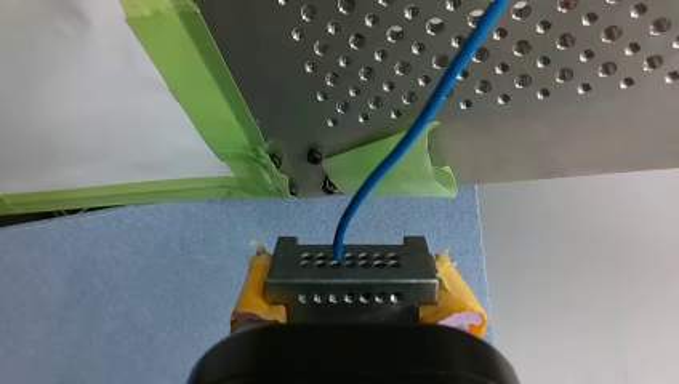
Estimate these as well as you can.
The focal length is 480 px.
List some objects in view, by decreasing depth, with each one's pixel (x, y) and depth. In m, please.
blue felt mat: [135, 295], 0.481 m
white paper sheet: [84, 103], 0.324 m
green masking tape: [173, 34], 0.270 m
perforated metal panel: [574, 87], 0.257 m

